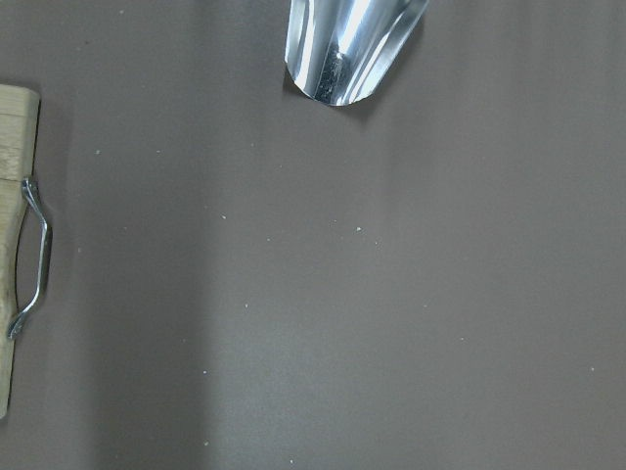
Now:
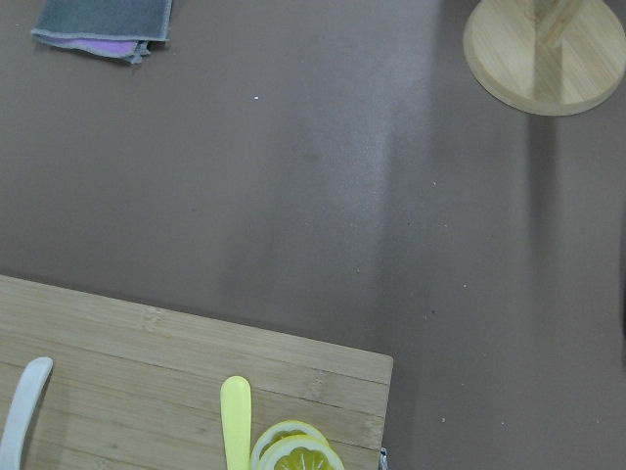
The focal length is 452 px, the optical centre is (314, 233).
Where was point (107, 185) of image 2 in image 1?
out of view
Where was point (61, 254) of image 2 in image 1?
out of view
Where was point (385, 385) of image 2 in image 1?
[21, 117]
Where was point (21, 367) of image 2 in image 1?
out of view
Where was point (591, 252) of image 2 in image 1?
out of view
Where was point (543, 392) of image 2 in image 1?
[200, 119]
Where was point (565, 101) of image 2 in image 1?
out of view
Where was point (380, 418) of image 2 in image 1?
[18, 150]
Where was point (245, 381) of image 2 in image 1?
out of view
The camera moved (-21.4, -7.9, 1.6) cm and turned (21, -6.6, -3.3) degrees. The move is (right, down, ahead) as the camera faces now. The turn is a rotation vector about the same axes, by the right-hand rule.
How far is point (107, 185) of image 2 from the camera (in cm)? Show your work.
In image 1: out of view, so can't triangulate
Depth ≈ 40.2 cm
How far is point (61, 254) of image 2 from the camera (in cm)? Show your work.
In image 1: out of view, so can't triangulate
Depth ≈ 38.3 cm
